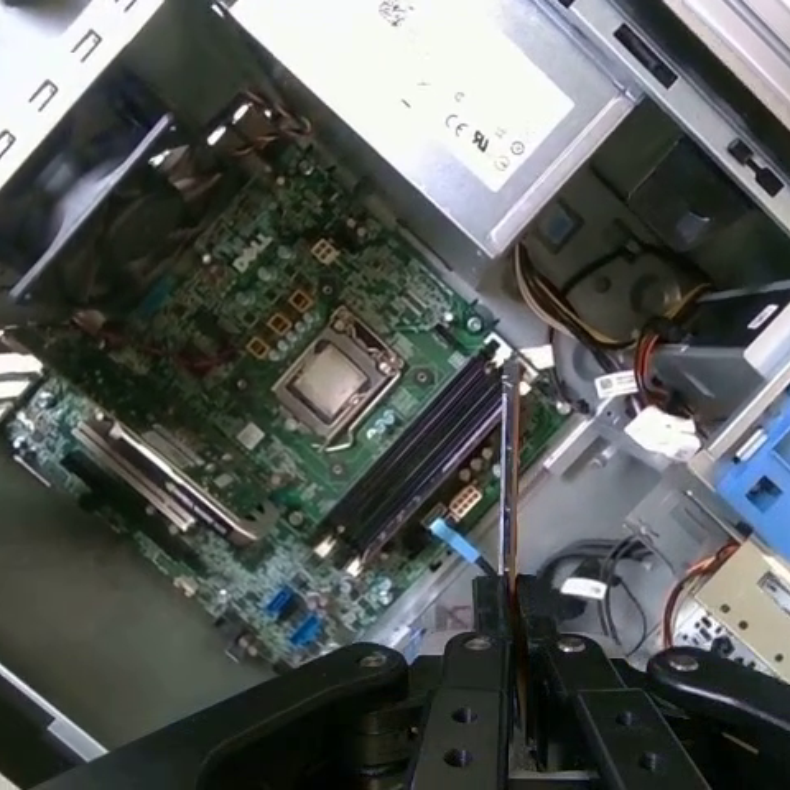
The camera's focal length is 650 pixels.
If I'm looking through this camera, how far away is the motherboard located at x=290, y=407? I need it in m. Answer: The motherboard located at x=290, y=407 sits about 0.379 meters away.
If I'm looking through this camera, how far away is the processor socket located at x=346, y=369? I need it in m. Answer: The processor socket located at x=346, y=369 sits about 0.379 meters away.
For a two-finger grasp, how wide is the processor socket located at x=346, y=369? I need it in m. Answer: 0.066 meters wide.
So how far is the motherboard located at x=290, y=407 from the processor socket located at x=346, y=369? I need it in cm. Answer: Roughly 3.9 centimeters in a straight line.
